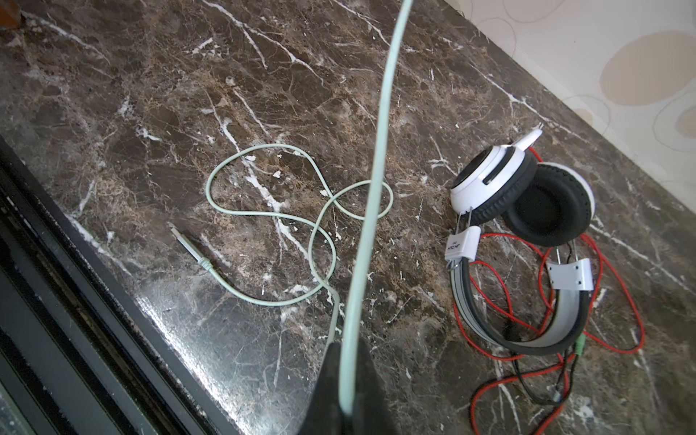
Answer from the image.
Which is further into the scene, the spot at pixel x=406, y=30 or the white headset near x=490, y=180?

That's the spot at pixel x=406, y=30.

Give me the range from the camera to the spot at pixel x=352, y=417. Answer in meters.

0.063 m from the camera.

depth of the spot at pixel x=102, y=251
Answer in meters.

Approximately 0.247 m.

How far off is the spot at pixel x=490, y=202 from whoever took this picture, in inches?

Maybe 10.6 in.

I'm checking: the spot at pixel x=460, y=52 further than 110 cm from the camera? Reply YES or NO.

NO

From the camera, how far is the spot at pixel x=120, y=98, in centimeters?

Estimated at 30.3 cm.

